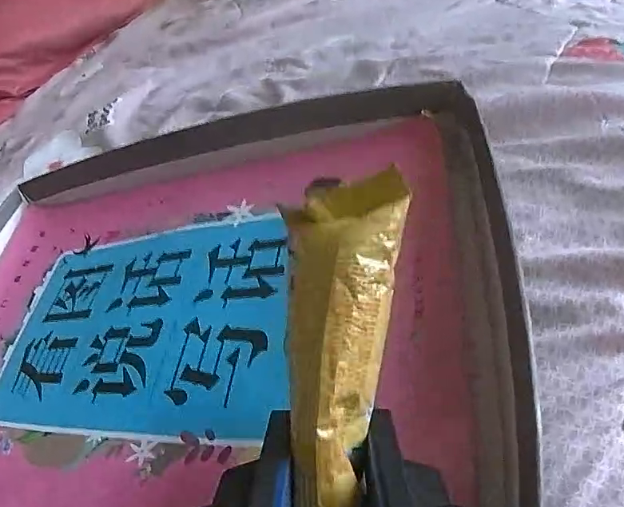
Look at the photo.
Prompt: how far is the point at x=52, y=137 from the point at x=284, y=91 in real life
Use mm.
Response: Roughly 246 millimetres

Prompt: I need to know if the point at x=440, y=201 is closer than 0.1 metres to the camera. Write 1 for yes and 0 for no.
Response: 0

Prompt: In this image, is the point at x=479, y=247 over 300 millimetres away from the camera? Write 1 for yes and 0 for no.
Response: 0

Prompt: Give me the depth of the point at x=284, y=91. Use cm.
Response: Roughly 36.4 centimetres

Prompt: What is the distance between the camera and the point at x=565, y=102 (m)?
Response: Roughly 0.238 metres

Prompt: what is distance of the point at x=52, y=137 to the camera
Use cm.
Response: Roughly 43.2 centimetres

